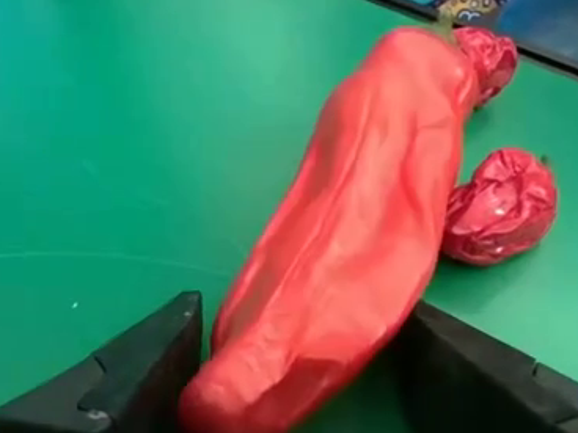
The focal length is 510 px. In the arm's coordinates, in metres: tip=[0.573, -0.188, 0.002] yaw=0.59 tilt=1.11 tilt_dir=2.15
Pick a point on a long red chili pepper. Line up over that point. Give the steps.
Long red chili pepper: pixel (352, 232)
Where the gripper would land: (301, 310)
Offset right in the picture ≈ 0.007 m
Offset up in the picture ≈ -0.001 m
Picture right, in the arm's axes = (cos(yaw), sin(yaw)) = (cos(0.59), sin(0.59)) = (0.831, 0.556)
Picture up, in the arm's axes = (-sin(yaw), cos(yaw)) = (-0.556, 0.831)
Move = offset right × picture right + offset up × picture up = 0.007 × (0.831, 0.556) + (-0.001) × (-0.556, 0.831) = (0.006, 0.003) m
Goal = tip + move = (0.573, -0.188) + (0.006, 0.003) = (0.579, -0.185) m
Distance to move = √(0.006² + 0.003²) = 0.007 m
Already lined up (within 0.02 m)? 0.007 < 0.02, so yes
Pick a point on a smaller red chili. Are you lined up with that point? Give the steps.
Smaller red chili: pixel (501, 204)
Where the gripper would land: (301, 310)
Offset right in the picture ≈ 0.046 m
Offset up in the picture ≈ 0.021 m
Picture right, in the arm's axes = (cos(yaw), sin(yaw)) = (cos(0.59), sin(0.59)) = (0.831, 0.556)
Picture up, in the arm's axes = (-sin(yaw), cos(yaw)) = (-0.556, 0.831)
Move = offset right × picture right + offset up × picture up = 0.046 × (0.831, 0.556) + 0.021 × (-0.556, 0.831) = (0.027, 0.043) m
Goal = tip + move = (0.573, -0.188) + (0.027, 0.043) = (0.600, -0.145) m
Distance to move = √(0.027² + 0.043²) = 0.051 m
Lined up (within 0.02 m)? 0.051 ≥ 0.02, so no
